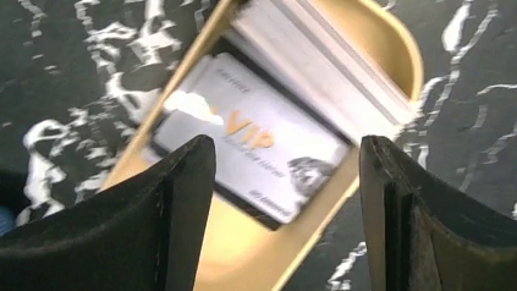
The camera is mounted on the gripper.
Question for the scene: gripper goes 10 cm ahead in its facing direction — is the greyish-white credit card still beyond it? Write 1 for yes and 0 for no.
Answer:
0
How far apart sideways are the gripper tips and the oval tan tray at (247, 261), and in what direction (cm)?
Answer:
3 cm to the left.
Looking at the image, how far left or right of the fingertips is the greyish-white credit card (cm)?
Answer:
1 cm to the left.
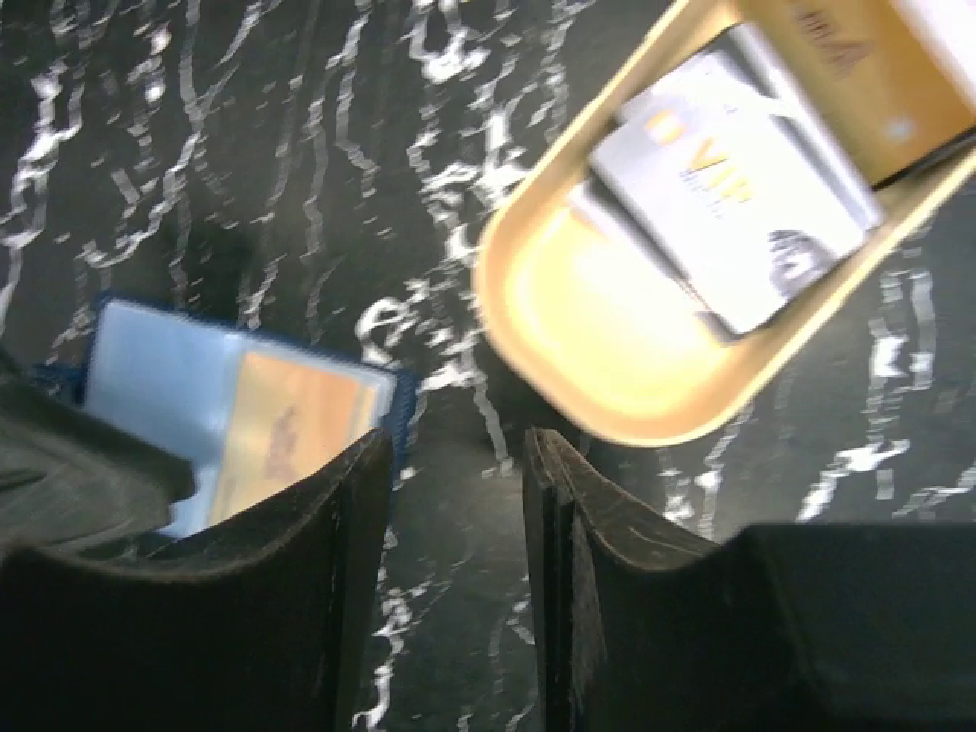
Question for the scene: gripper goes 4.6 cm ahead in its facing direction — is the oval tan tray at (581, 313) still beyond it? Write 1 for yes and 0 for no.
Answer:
1
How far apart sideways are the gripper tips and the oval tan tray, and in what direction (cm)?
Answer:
5 cm to the right.
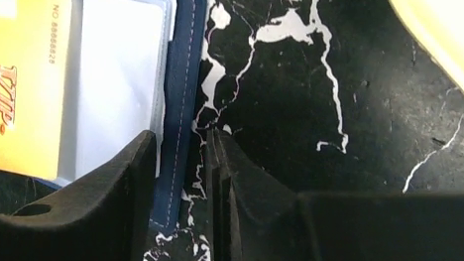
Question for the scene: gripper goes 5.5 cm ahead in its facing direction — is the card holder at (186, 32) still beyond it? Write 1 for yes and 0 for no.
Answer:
0
